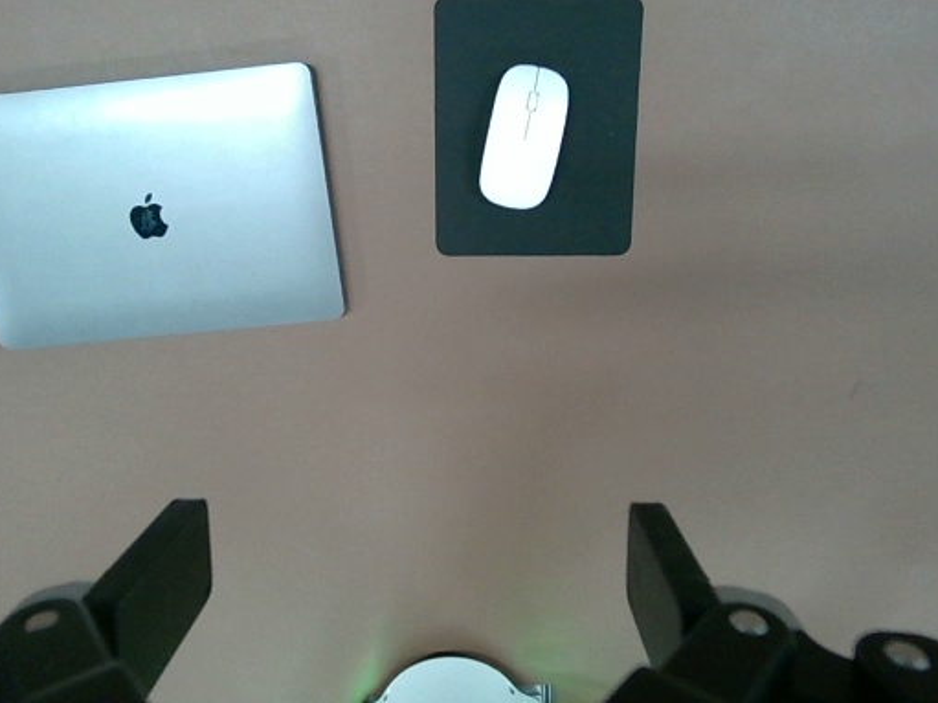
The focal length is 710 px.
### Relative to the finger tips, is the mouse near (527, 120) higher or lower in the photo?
The mouse near (527, 120) is higher in the photo.

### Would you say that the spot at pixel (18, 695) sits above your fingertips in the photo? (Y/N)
N.

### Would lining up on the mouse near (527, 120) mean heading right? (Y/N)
Y.

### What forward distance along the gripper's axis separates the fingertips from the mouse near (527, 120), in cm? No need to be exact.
Around 40 cm forward.

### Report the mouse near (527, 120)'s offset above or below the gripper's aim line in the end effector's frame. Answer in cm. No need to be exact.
It's 14 cm up in the gripper's frame.

